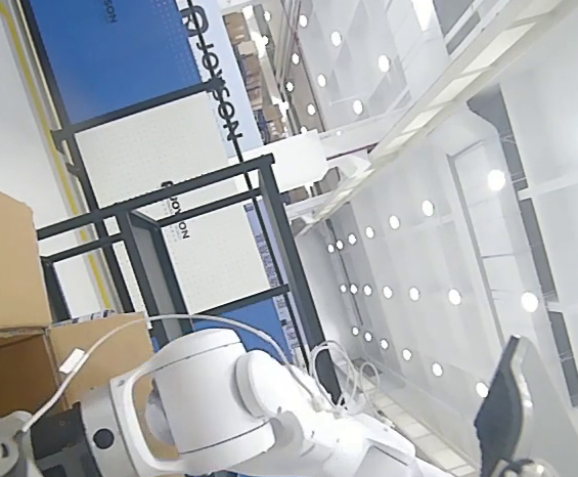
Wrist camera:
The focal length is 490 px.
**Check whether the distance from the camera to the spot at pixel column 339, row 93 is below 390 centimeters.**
Nope

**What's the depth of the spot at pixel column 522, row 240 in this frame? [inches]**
~228.1 inches

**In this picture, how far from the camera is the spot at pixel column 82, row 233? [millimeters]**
~3041 millimeters

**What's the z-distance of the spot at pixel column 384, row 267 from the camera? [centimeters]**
~725.9 centimeters

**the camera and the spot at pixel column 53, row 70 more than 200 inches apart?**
Nope

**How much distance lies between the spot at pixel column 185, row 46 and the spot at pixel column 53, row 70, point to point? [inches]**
~33.3 inches

